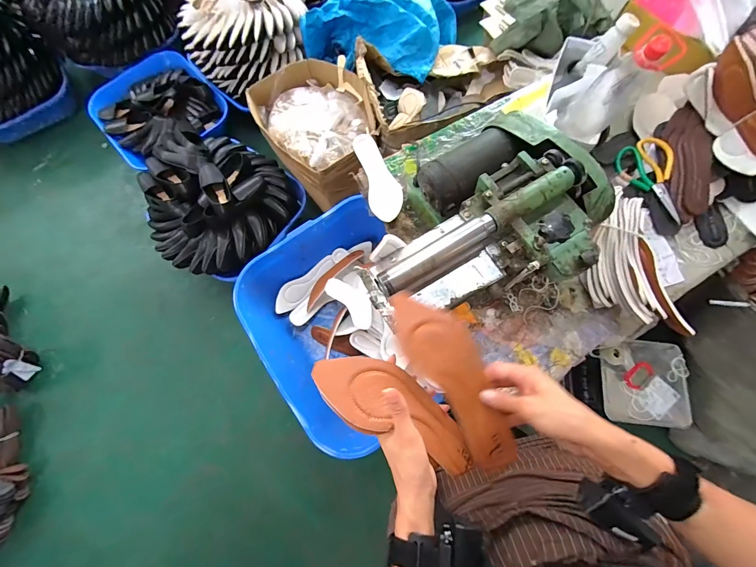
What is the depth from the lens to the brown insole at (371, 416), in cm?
37.4
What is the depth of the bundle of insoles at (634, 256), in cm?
64.0
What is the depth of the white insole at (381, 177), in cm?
77.8
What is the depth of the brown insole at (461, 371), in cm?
39.2
